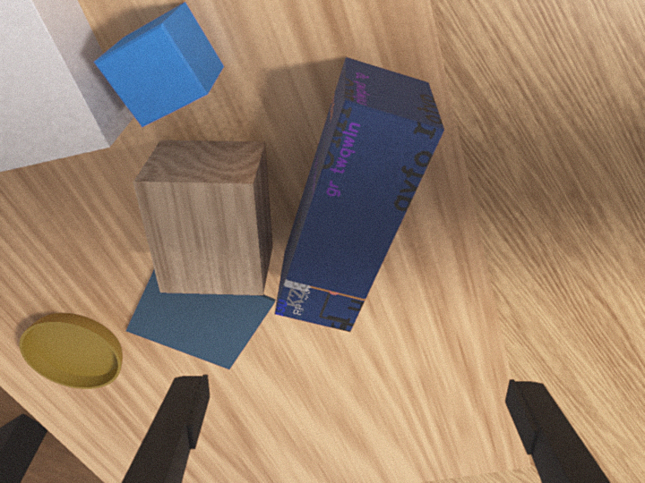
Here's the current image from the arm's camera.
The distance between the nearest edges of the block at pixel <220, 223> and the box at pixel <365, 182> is 0.8cm.
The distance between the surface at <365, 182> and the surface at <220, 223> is 7.7cm.
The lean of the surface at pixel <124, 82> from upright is 90 deg.
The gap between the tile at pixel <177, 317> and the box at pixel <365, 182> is 3.9cm.
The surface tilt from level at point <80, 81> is 89 deg.
